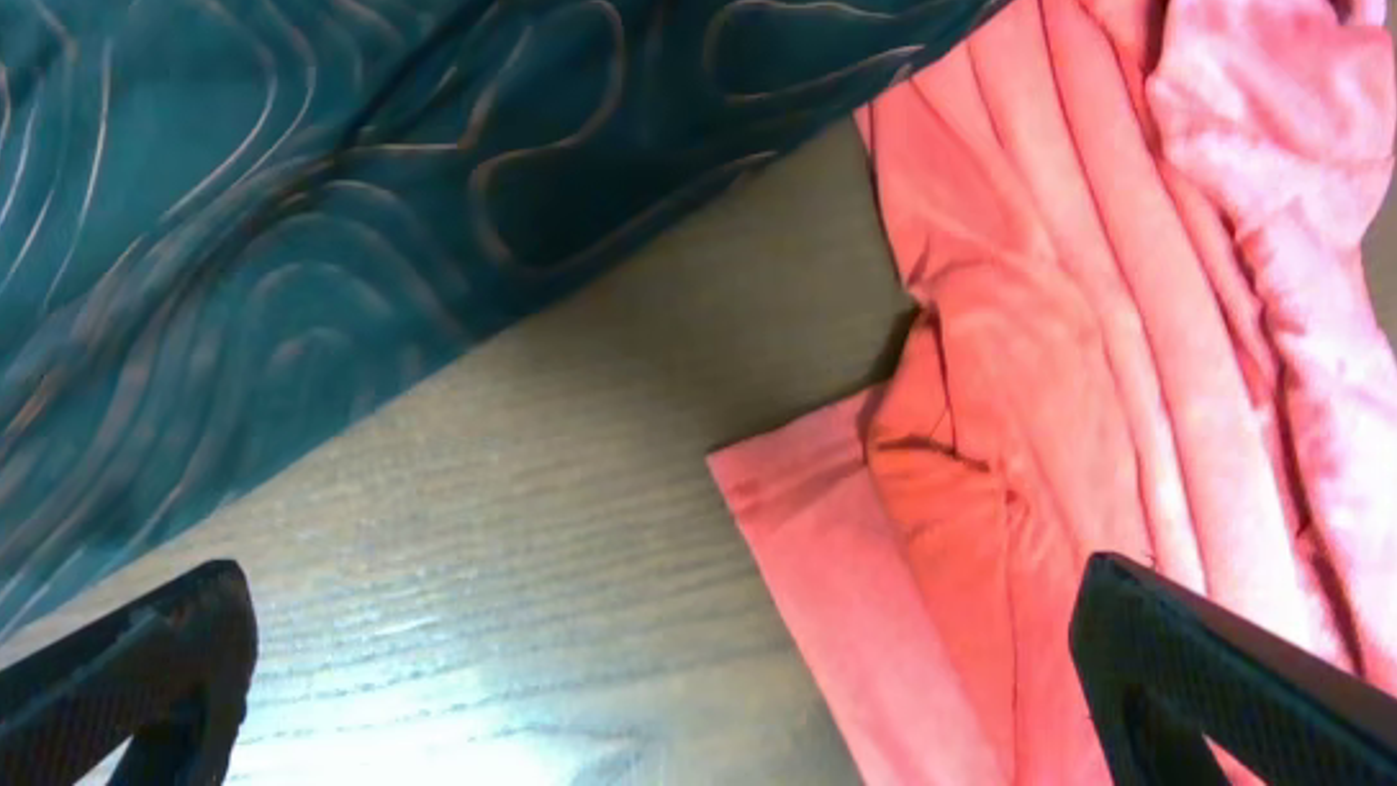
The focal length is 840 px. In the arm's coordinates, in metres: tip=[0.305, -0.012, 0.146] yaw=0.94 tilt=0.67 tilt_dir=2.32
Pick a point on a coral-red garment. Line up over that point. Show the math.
Coral-red garment: at (1144, 401)
Going straight down, the gripper lands at: (578, 557)
Gap right in the picture ≈ 0.177 m
Gap up in the picture ≈ 0.048 m
Picture right, in the arm's axes = (cos(yaw), sin(yaw)) = (cos(0.94), sin(0.94)) = (0.590, 0.808)
Picture up, in the arm's axes = (-sin(yaw), cos(yaw)) = (-0.808, 0.590)
Move = gap right · picture right + gap up · picture up = 0.177 · (0.590, 0.808) + 0.048 · (-0.808, 0.590) = (0.066, 0.171) m
New position = tip + move = (0.305, -0.012) + (0.066, 0.171) = (0.371, 0.159) m
Length of the move = √(0.066² + 0.171²) = 0.183 m
Lined up before moving (within 0.02 m)? 0.183 ≥ 0.02, so no
